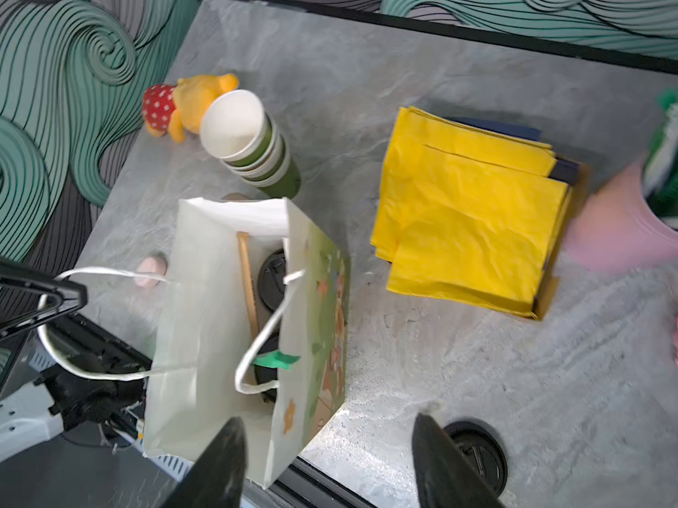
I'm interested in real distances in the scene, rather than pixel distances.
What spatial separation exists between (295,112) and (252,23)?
0.242 metres

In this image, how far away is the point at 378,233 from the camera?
1.366ft

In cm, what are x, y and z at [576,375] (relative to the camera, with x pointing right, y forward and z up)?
(31.5, 42.2, -15.1)

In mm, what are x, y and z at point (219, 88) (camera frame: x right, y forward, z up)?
(-219, 567, 287)

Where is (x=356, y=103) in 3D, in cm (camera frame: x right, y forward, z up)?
(3.2, 57.2, 25.9)

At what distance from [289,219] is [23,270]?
0.635 feet

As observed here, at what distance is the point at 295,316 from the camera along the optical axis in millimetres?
263

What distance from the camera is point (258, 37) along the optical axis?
652 mm

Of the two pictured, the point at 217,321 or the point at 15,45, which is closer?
the point at 217,321

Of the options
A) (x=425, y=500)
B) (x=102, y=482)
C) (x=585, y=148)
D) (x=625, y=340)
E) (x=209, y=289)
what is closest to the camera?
(x=425, y=500)

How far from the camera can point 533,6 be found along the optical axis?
509 millimetres

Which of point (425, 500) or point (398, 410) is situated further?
point (398, 410)

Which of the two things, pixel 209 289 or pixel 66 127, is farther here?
pixel 66 127

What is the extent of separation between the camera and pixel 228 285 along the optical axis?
1.199 feet

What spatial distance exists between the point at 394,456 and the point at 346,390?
4.15 inches

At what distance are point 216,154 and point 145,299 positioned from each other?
14.01 inches

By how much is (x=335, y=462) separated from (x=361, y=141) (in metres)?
0.488

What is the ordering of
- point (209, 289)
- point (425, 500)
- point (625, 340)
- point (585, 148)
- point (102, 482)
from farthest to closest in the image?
point (102, 482), point (585, 148), point (625, 340), point (209, 289), point (425, 500)

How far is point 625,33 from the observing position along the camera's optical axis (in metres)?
0.492

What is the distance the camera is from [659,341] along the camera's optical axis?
0.412m

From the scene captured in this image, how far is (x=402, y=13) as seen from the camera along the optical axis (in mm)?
602

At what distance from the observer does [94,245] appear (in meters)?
0.635

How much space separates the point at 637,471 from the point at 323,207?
0.532 metres
